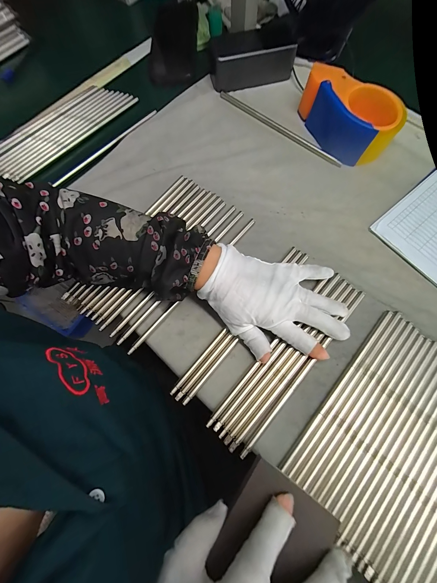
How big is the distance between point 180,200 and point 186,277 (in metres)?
0.15

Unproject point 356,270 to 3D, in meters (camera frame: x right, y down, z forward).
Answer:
(0.173, -0.027, 0.304)

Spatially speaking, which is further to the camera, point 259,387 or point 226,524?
point 259,387

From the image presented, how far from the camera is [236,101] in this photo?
0.41 meters

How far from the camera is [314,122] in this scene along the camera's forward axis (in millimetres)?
365

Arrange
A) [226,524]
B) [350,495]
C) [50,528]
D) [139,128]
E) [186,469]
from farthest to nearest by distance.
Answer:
[139,128] → [186,469] → [350,495] → [226,524] → [50,528]

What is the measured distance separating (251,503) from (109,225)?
260 millimetres

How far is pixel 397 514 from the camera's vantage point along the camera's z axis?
0.23 metres

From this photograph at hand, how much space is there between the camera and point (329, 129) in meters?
0.35

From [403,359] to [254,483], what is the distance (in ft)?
0.68

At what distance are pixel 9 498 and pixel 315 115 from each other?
504 millimetres

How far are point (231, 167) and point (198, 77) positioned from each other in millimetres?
206

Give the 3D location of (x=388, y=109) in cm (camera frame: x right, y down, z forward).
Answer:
(22.9, -24.4, 32.3)

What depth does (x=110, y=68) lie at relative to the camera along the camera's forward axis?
43.9 cm

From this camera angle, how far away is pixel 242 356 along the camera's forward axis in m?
0.27

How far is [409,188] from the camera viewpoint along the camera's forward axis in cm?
34.1

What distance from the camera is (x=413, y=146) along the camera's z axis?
37.1 centimetres

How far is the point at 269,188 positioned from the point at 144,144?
20.7 centimetres

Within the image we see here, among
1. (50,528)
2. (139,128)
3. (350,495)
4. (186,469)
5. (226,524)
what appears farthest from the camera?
(139,128)

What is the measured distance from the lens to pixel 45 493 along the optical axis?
0.13m

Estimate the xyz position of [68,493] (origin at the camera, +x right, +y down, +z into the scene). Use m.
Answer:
(-0.087, 0.117, 0.139)

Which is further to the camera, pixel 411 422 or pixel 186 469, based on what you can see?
pixel 186 469

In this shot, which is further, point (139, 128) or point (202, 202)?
point (139, 128)
